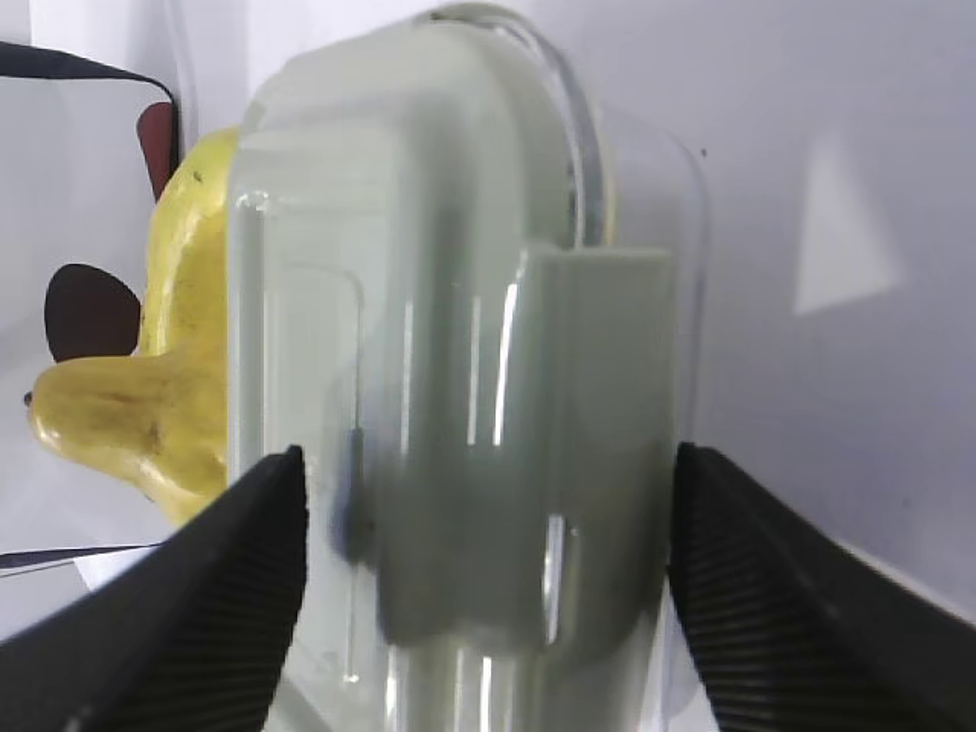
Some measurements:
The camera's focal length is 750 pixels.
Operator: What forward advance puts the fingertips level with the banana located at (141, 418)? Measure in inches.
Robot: Roughly 3.3 in ahead of the tips.
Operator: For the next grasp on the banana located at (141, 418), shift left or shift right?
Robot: Left, judging by the image.
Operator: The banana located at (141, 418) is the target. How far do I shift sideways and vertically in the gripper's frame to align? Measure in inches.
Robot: You'd move 3.7 in left and 1.3 in down.
